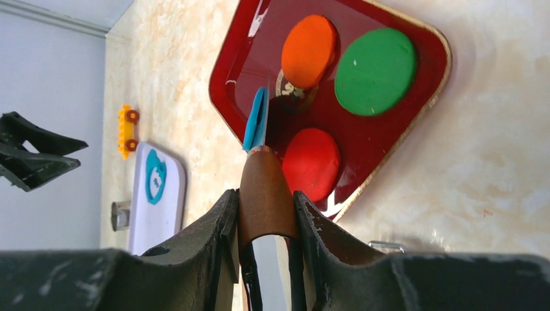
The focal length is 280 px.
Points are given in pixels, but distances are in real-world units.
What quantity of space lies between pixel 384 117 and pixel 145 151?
505 mm

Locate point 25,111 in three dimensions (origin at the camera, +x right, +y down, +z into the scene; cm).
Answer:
(-71.0, -13.0, 78.8)

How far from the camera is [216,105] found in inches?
13.39

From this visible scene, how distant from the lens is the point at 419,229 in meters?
0.185

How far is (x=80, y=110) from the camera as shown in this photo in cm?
87.3

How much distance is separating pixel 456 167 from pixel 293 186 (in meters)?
0.129

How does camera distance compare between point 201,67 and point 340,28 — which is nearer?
point 340,28

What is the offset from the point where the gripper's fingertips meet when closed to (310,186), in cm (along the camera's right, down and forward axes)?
(3.5, 0.4, 9.2)

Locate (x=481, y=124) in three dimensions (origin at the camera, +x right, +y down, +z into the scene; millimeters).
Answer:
(120, -19, 161)

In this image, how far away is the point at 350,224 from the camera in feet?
0.733

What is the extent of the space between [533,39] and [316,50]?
0.464ft

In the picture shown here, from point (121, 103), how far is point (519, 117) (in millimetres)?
788

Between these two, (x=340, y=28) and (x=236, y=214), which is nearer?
(x=236, y=214)

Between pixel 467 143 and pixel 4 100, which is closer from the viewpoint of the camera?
pixel 467 143

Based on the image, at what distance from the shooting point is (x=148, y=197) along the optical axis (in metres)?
0.547

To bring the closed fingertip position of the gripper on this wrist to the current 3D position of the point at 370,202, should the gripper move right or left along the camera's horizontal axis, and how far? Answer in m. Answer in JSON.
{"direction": "right", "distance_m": 0.076}

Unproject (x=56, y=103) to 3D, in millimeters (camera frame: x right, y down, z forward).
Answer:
(-657, -163, 833)

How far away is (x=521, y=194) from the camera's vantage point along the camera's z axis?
5.81 inches

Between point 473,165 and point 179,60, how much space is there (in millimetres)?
442

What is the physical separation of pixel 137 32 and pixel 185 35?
0.891 ft

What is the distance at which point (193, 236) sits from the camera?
3.34 inches

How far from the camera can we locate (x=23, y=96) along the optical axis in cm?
78.3

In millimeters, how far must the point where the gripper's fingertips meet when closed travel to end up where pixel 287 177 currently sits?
113

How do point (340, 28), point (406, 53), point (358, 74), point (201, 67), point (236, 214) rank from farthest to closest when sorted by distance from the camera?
point (201, 67)
point (340, 28)
point (358, 74)
point (406, 53)
point (236, 214)

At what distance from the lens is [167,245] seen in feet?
0.258

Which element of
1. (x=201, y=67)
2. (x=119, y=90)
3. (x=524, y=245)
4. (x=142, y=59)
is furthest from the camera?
(x=119, y=90)

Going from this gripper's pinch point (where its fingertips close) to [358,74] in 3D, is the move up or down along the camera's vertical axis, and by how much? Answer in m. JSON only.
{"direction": "up", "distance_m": 0.083}
